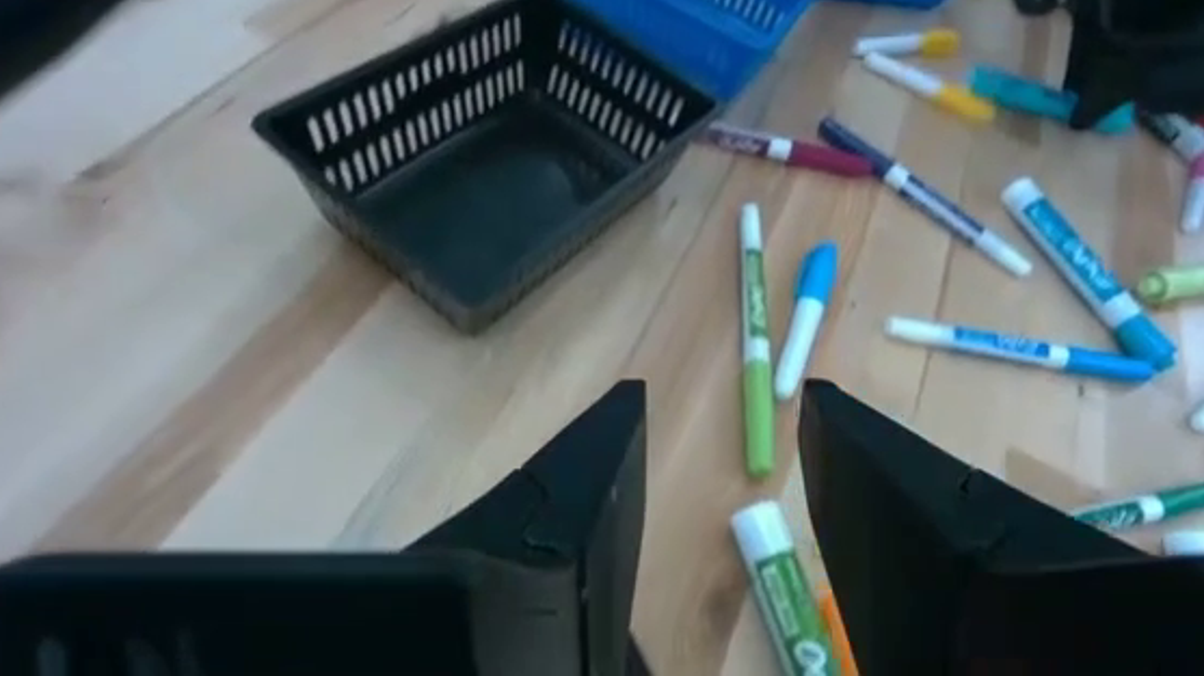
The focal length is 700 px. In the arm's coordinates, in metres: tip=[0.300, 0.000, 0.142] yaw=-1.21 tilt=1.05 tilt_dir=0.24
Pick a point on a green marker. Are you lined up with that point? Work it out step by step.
Green marker: pixel (753, 253)
Going straight down, the gripper lands at: (605, 645)
Gap right in the picture ≈ 0.057 m
Gap up in the picture ≈ 0.165 m
Picture right, in the arm's axes = (cos(yaw), sin(yaw)) = (cos(-1.21), sin(-1.21)) = (0.353, -0.936)
Picture up, in the arm's axes = (-sin(yaw), cos(yaw)) = (0.936, 0.353)
Move = gap right × picture right + gap up × picture up = 0.057 × (0.353, -0.936) + 0.165 × (0.936, 0.353) = (0.175, 0.005) m
New position = tip + move = (0.300, 0.000) + (0.175, 0.005) = (0.475, 0.005) m
Distance to move = √(0.175² + 0.005²) = 0.175 m
Lined up (within 0.02 m)? 0.175 ≥ 0.02, so no
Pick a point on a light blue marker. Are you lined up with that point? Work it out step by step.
Light blue marker: pixel (1027, 350)
Going straight down, the gripper lands at: (605, 645)
Gap right in the picture ≈ 0.190 m
Gap up in the picture ≈ 0.132 m
Picture right, in the arm's axes = (cos(yaw), sin(yaw)) = (cos(-1.21), sin(-1.21)) = (0.353, -0.936)
Picture up, in the arm's axes = (-sin(yaw), cos(yaw)) = (0.936, 0.353)
Move = gap right × picture right + gap up × picture up = 0.190 × (0.353, -0.936) + 0.132 × (0.936, 0.353) = (0.191, -0.131) m
New position = tip + move = (0.300, 0.000) + (0.191, -0.131) = (0.491, -0.131) m
Distance to move = √(0.191² + (-0.131)²) = 0.232 m
Lined up (within 0.02 m)? 0.232 ≥ 0.02, so no
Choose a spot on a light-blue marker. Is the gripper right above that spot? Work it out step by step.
Light-blue marker: pixel (1142, 340)
Going straight down, the gripper lands at: (605, 645)
Gap right in the picture ≈ 0.254 m
Gap up in the picture ≈ 0.144 m
Picture right, in the arm's axes = (cos(yaw), sin(yaw)) = (cos(-1.21), sin(-1.21)) = (0.353, -0.936)
Picture up, in the arm's axes = (-sin(yaw), cos(yaw)) = (0.936, 0.353)
Move = gap right × picture right + gap up × picture up = 0.254 × (0.353, -0.936) + 0.144 × (0.936, 0.353) = (0.224, -0.187) m
New position = tip + move = (0.300, 0.000) + (0.224, -0.187) = (0.524, -0.187) m
Distance to move = √(0.224² + (-0.187)²) = 0.292 m
Lined up (within 0.02 m)? 0.292 ≥ 0.02, so no
